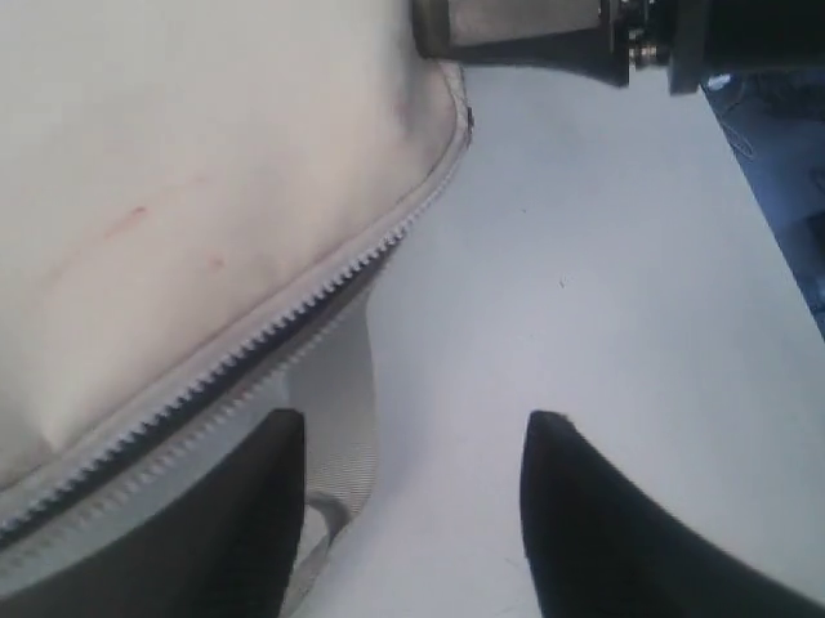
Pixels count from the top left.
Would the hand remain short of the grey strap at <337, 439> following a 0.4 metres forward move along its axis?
No.
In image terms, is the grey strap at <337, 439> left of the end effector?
Yes.
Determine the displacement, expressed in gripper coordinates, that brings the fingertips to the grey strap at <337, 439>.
0.036 metres to the left, 0.104 metres down, 0.153 metres forward.
